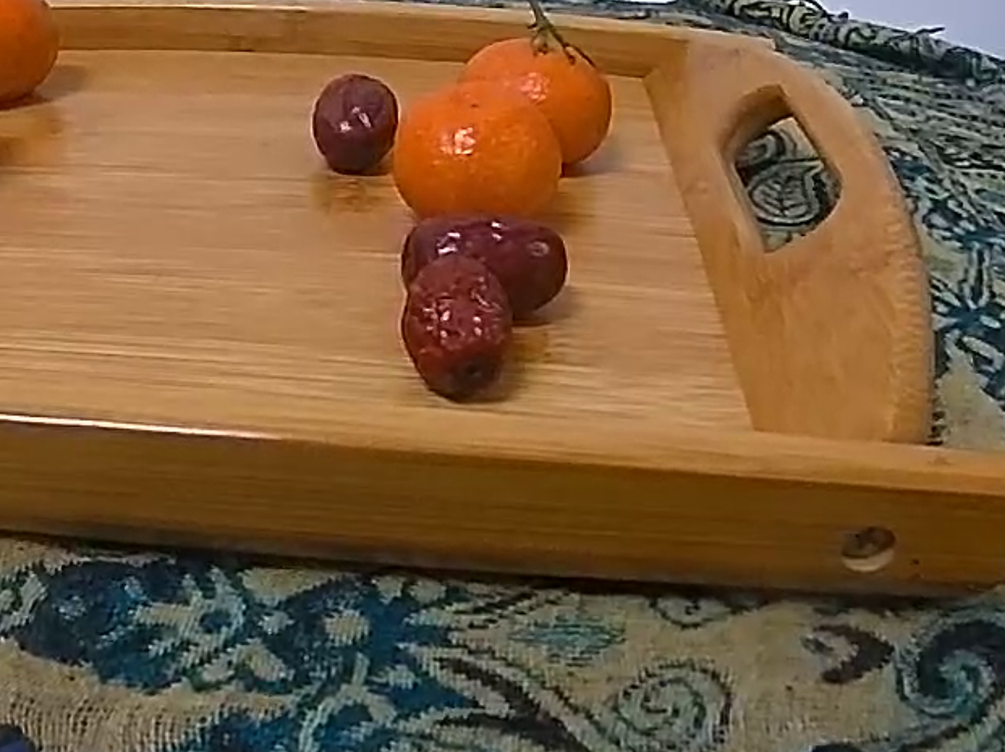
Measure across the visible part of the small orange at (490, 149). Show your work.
True size ≈ 3.6 cm
Edges: (392, 149), (559, 149)
Size in the image = 559 - 392 = 167 px
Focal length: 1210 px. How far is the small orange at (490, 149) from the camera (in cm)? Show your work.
Distance from the camera = focal length × true size / size in the image = 1210 × 3.6 / 167 = 26.1 cm
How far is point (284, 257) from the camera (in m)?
0.25
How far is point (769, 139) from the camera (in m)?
0.32
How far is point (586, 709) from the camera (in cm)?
16.6
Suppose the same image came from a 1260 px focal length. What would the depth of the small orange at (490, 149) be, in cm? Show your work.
Distance from the camera = focal length × true size / size in the image = 1260 × 3.6 / 167 = 27.2 cm
